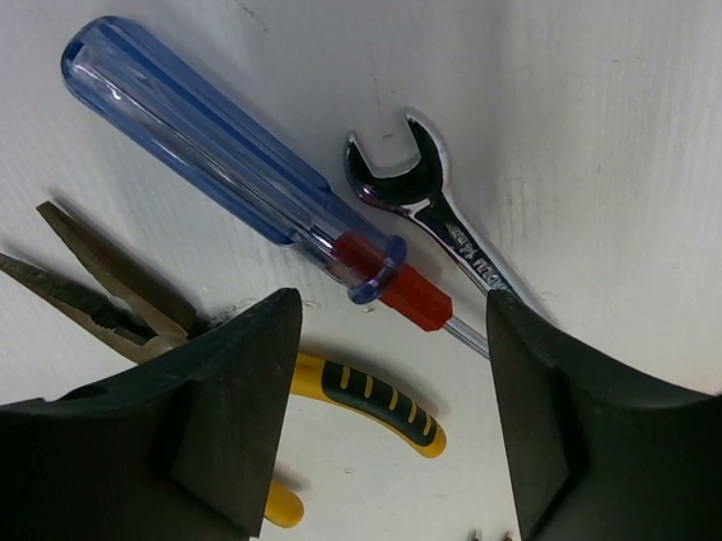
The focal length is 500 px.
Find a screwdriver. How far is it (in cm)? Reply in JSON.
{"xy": [120, 70], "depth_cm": 11.4}
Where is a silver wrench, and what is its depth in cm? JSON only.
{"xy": [414, 195], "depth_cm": 14.6}
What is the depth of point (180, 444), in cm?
7.2
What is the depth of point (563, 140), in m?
0.14
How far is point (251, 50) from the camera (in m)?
0.13
